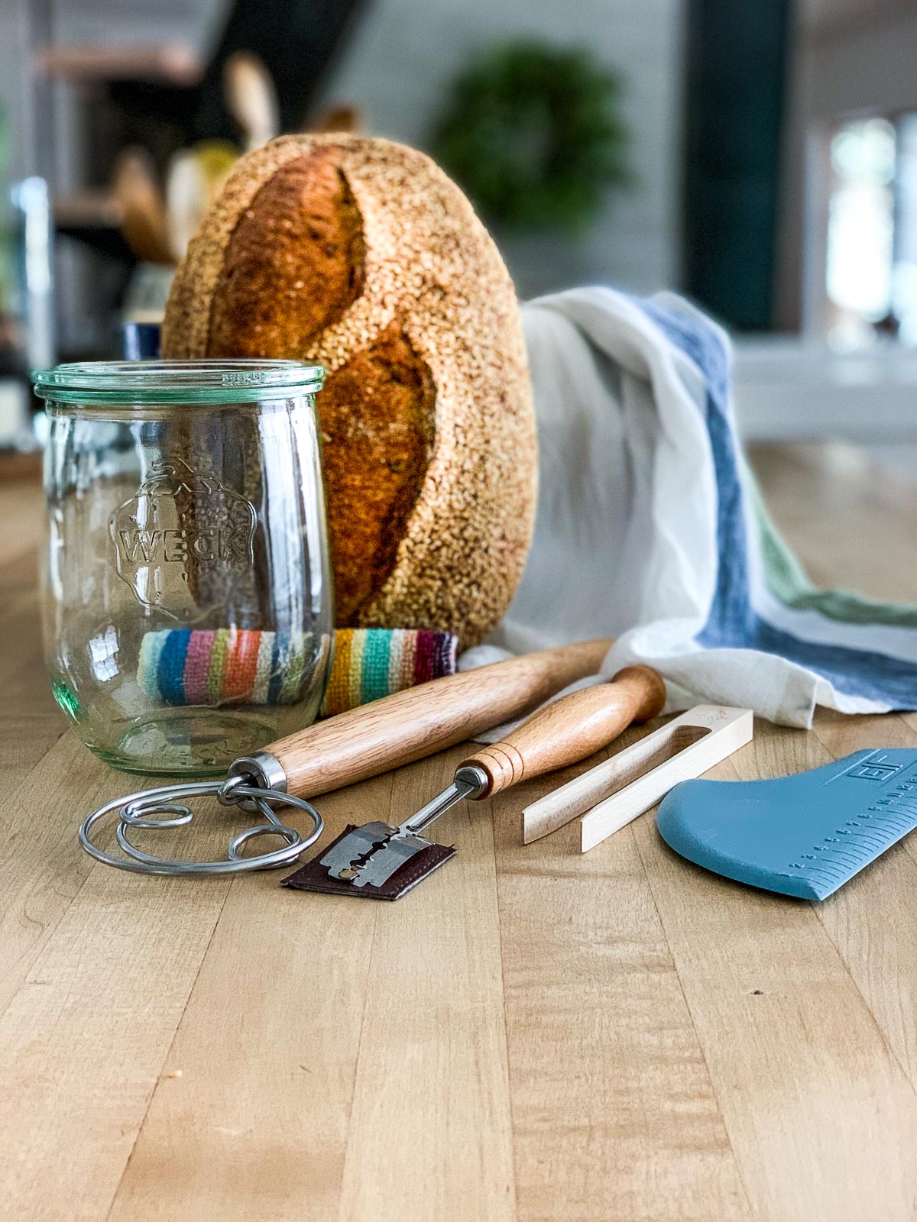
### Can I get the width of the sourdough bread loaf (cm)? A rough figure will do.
14 cm.

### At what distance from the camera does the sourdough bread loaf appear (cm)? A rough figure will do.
77 cm.

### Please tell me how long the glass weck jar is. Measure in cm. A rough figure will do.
14 cm.

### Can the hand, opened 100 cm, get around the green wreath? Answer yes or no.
Yes.

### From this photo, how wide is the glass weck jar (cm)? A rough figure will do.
10 cm.

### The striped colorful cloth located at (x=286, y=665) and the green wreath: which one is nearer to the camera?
The striped colorful cloth.

